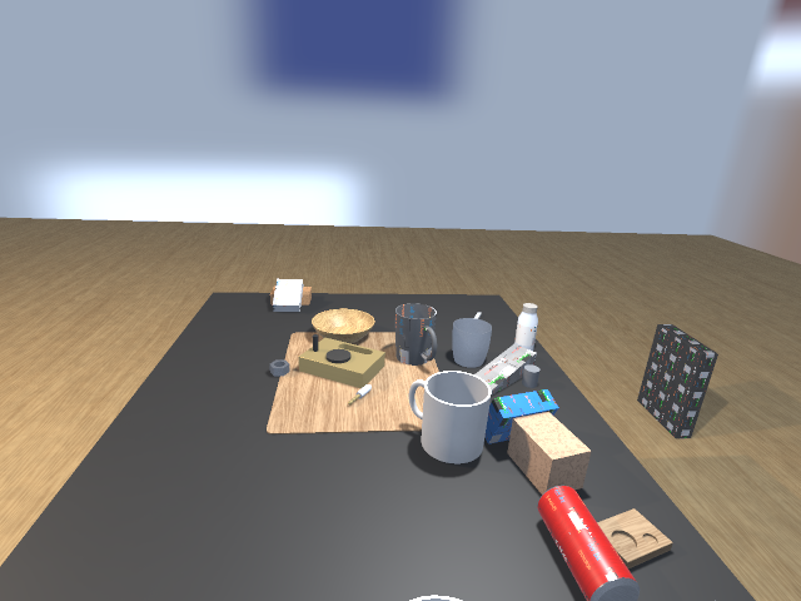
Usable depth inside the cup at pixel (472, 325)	0.077 m
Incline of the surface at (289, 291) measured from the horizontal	28°
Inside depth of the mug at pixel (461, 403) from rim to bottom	0.094 m
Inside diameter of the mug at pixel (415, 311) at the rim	0.079 m
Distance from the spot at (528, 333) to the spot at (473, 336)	0.164 m
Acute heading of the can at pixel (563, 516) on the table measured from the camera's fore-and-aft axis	10°
